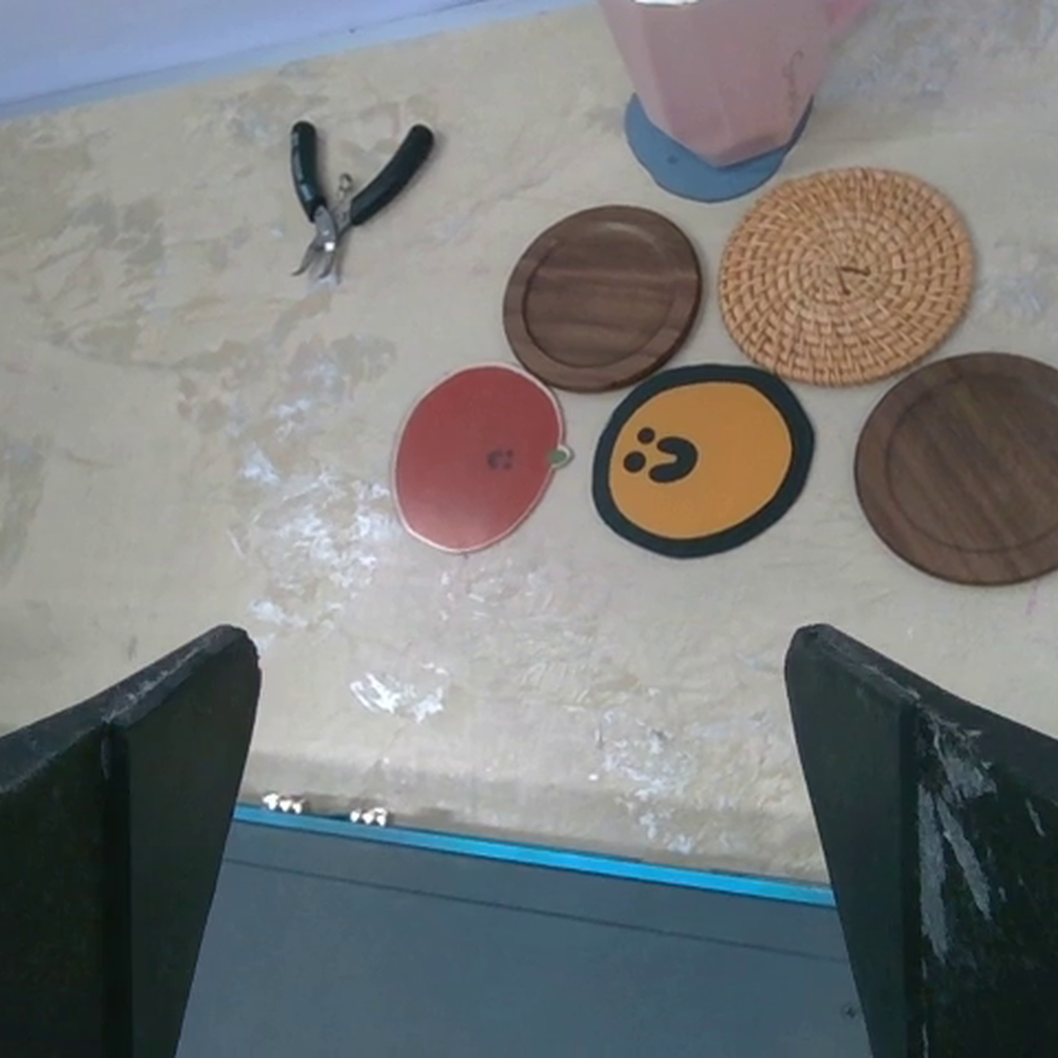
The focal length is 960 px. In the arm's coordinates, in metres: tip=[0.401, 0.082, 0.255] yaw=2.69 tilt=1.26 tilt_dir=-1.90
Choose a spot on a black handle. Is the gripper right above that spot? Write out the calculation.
Black handle: at (413, 153)
Going straight down, the gripper lands at: (751, 780)
Offset right in the picture: about -0.136 m
Offset up in the picture: about 0.305 m
Picture right, in the arm's axes = (cos(yaw), sin(yaw)) = (cos(2.69), sin(2.69)) = (-0.900, 0.436)
Picture up, in the arm's axes = (-sin(yaw), cos(yaw)) = (-0.436, -0.900)
Move = offset right * picture right + offset up * picture up = -0.136 * (-0.900, 0.436) + 0.305 * (-0.436, -0.900) = (-0.011, -0.334) m
New position = tip + move = (0.401, 0.082) + (-0.011, -0.334) = (0.390, -0.252) m
Length of the move = sqrt((-0.011)^2 + (-0.334)^2) = 0.334 m
Lined up (within 0.02 m)? 0.334 >= 0.02, so no
